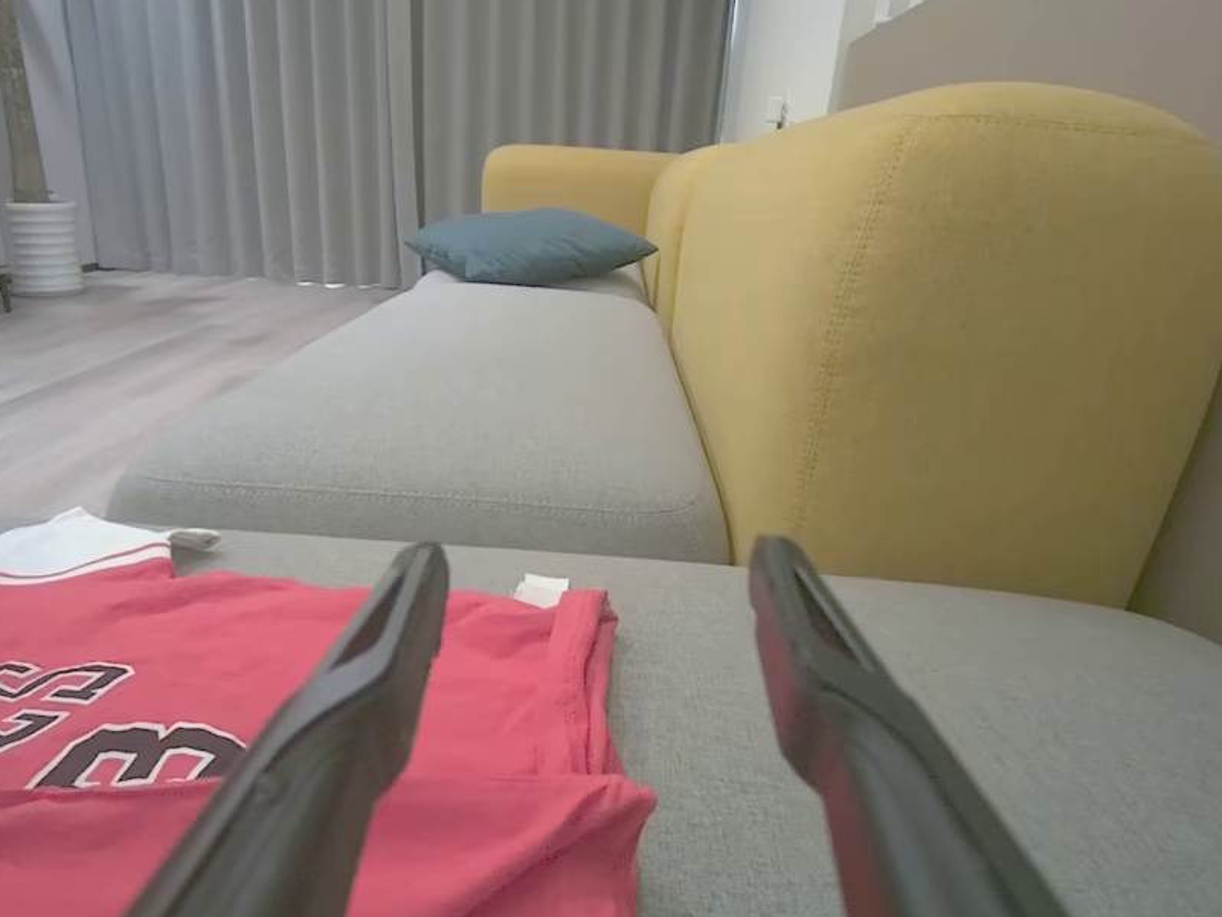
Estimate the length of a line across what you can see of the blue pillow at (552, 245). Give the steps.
Real size ≈ 53.7 cm
Edge pixels: (421, 256), (645, 238)
Size in the image = √((645 − 421)² + (256 − 238)²) = 225 px
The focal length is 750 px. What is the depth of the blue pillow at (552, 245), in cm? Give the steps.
Depth = focal length × real size / size in the image = 750 × 53.7 / 225 = 179.0 cm
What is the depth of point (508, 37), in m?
3.33
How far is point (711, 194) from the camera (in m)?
1.22
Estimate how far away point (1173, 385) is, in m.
0.53
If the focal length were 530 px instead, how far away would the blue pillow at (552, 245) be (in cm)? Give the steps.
Depth = focal length × real size / size in the image = 530 × 53.7 / 225 = 126.5 cm
